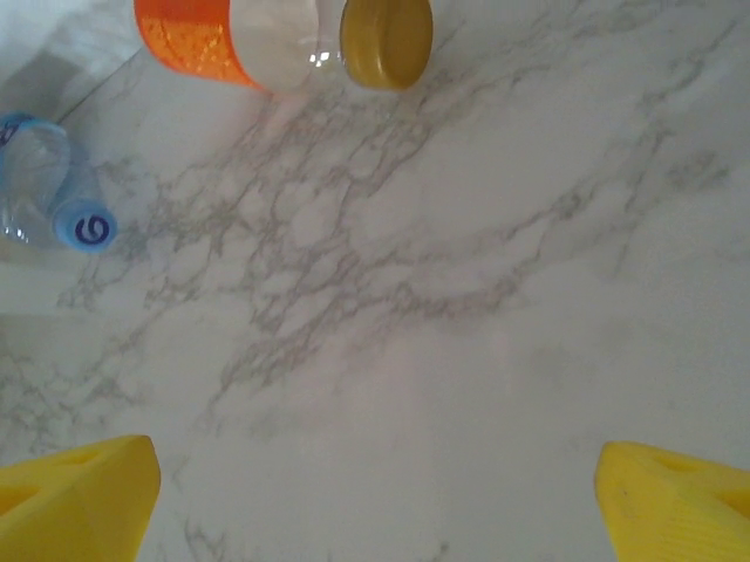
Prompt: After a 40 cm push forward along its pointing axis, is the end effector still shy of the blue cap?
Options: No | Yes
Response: No

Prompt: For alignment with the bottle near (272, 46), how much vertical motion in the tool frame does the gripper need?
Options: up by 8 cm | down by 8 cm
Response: up by 8 cm

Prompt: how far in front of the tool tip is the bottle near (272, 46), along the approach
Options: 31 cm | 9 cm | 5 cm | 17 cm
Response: 17 cm

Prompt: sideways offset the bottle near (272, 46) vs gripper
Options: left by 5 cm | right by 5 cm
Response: left by 5 cm

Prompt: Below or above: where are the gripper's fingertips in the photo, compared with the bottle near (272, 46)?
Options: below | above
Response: below

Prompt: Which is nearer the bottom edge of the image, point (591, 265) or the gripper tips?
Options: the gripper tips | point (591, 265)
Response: the gripper tips

